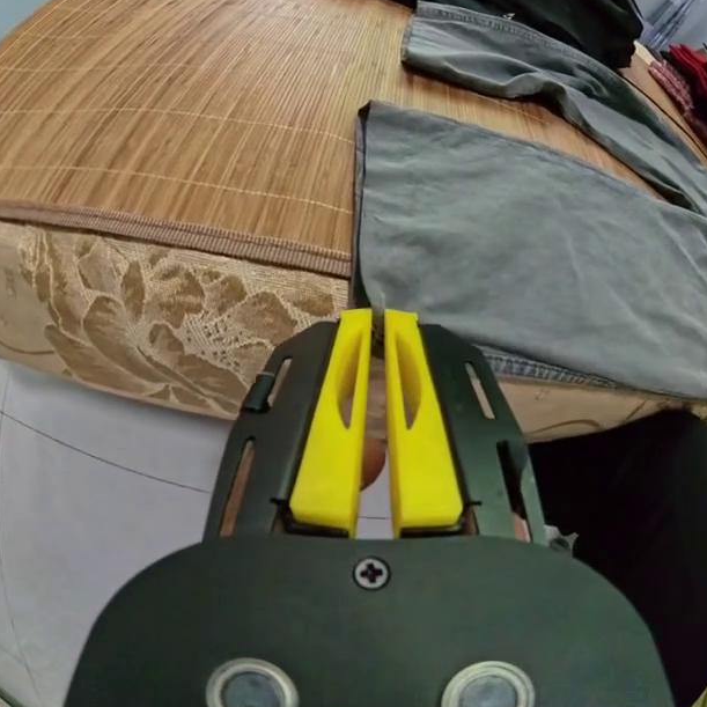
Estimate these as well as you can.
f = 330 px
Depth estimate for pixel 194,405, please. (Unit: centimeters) Approximately 36.3 cm.
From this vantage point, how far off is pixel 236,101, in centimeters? Approximately 26.2 cm.
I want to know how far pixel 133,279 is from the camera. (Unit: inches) Approximately 9.0 in.
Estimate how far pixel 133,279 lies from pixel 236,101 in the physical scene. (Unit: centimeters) Approximately 21.0 cm.
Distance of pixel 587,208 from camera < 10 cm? No.
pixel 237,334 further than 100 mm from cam Yes.
